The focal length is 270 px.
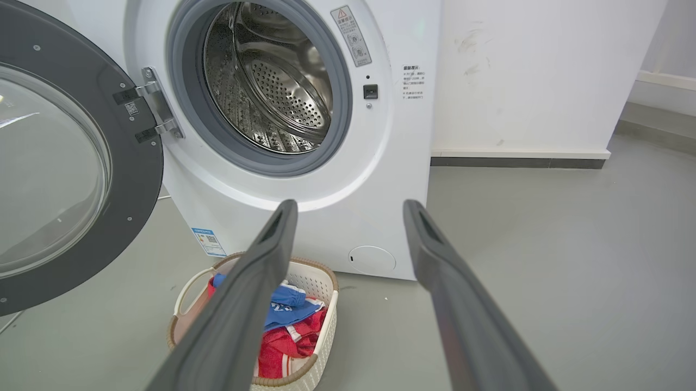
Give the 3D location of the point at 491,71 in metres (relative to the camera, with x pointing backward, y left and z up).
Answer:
(-0.856, -0.474, 0.395)

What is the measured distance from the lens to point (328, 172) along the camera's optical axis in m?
0.533

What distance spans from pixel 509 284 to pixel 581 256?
0.231 meters

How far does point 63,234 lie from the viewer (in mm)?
435

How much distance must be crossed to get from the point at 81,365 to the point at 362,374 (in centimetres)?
66.3

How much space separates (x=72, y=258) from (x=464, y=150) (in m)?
1.136

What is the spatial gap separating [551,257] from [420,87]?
62.9 centimetres

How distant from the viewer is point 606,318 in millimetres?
555

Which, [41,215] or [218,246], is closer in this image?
[41,215]

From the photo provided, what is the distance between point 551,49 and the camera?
0.784 meters

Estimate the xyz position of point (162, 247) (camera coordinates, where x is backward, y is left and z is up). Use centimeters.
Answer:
(-90.1, 61.3, -18.1)

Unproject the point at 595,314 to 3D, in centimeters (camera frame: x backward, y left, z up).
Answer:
(-56.7, -55.3, -26.6)

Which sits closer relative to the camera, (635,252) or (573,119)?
(635,252)

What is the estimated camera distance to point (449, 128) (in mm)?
998

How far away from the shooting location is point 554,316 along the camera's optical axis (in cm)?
57.9

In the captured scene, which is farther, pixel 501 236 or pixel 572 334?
pixel 501 236

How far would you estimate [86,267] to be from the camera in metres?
0.470

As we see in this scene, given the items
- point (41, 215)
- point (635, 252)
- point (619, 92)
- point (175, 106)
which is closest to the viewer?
point (41, 215)

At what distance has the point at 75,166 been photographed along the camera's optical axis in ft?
1.379

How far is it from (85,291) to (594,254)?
56.95 inches

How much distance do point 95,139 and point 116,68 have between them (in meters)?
0.124

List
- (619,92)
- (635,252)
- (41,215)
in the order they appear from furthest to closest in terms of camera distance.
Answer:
(619,92)
(635,252)
(41,215)

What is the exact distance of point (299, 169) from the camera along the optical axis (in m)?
0.542
